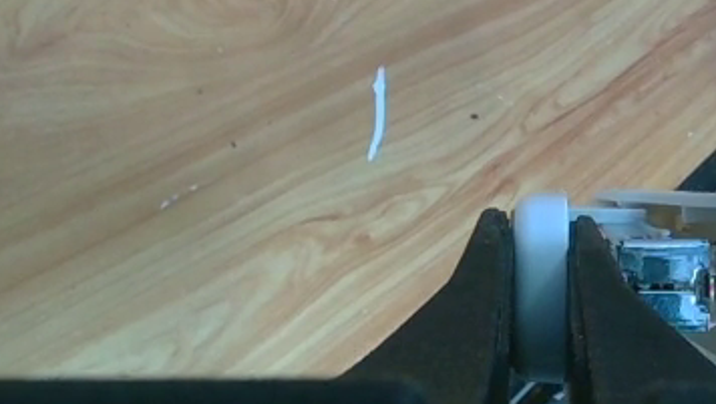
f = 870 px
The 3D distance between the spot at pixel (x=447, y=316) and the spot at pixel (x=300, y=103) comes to 0.205 meters.
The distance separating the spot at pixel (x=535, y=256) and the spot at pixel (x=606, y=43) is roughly 0.298 meters.
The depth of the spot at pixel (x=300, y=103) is 0.295 meters.
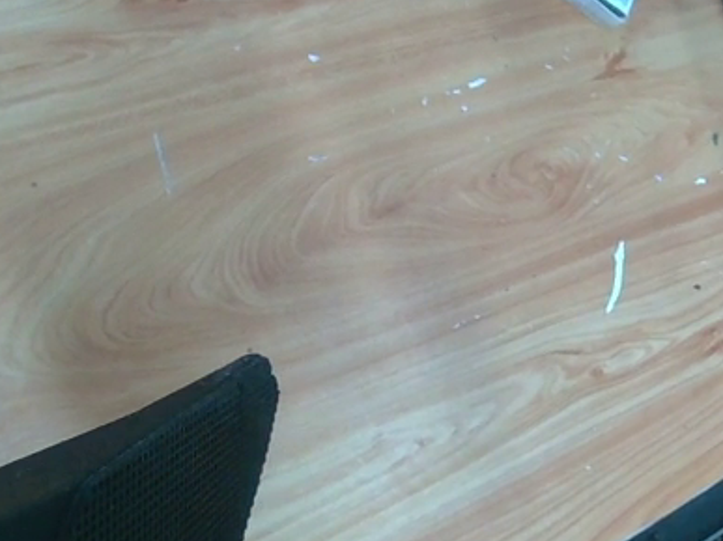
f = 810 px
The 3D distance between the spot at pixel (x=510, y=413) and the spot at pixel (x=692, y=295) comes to 0.112 meters.
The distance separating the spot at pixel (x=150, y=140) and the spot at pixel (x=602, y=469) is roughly 0.225 meters.
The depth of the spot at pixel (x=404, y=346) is 0.321 meters.
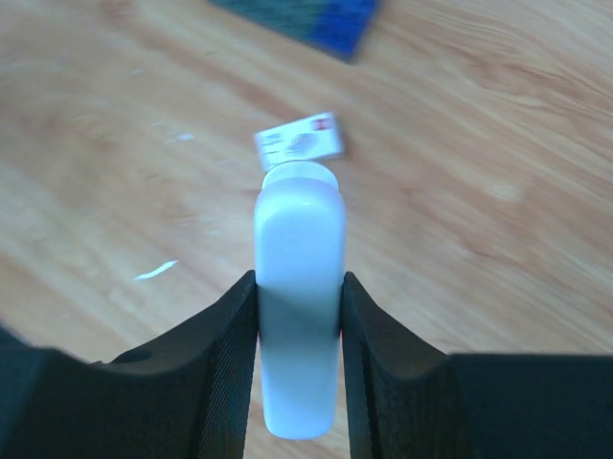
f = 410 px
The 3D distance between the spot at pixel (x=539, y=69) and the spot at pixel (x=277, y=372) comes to 0.274 meters.
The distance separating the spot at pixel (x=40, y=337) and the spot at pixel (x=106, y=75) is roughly 0.221 meters.
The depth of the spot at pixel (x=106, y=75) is 0.338 meters.
